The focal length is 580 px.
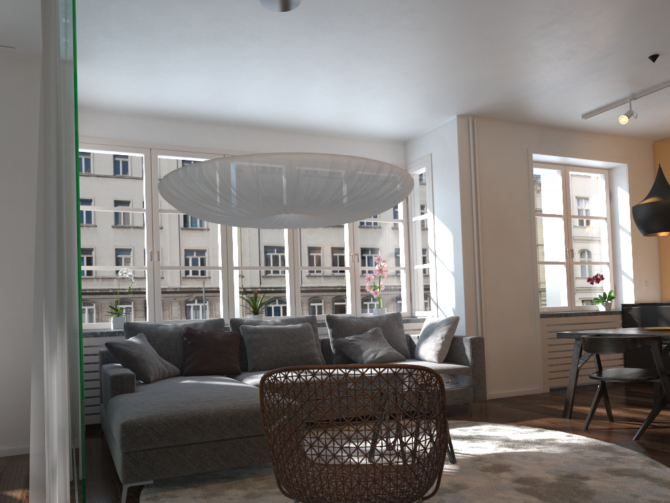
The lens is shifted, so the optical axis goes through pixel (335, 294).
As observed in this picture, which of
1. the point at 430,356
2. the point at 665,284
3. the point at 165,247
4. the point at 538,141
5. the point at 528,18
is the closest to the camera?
the point at 528,18

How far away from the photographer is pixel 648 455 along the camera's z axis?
11.1 feet

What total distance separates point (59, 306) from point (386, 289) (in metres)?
52.8

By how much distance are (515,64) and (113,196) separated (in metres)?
59.2

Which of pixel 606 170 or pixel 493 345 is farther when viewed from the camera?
pixel 606 170

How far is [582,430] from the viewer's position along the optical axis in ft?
13.5

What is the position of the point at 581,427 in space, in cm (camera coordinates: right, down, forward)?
(180, 96, 422)

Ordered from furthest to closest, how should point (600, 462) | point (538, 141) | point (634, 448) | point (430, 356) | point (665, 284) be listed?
point (665, 284) > point (538, 141) > point (430, 356) > point (634, 448) > point (600, 462)

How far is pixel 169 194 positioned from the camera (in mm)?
3083

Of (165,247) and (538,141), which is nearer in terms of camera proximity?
(538,141)

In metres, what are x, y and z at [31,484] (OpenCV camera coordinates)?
(-1.28, 0.80, 2.45)

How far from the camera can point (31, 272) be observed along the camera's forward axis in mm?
4052

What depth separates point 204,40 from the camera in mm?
3957

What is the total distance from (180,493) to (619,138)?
6.13 m

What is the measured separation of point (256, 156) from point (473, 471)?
2004 mm

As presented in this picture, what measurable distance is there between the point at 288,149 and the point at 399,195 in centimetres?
298

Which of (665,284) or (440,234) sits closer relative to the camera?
(440,234)

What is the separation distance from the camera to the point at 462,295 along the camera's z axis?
563cm

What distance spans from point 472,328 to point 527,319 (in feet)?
2.34

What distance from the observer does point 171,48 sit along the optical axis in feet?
13.3

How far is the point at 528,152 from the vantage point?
6.02m

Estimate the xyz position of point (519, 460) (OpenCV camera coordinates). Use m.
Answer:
(1.06, 0.95, 3.32)

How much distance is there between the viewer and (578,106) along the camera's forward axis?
5536 mm
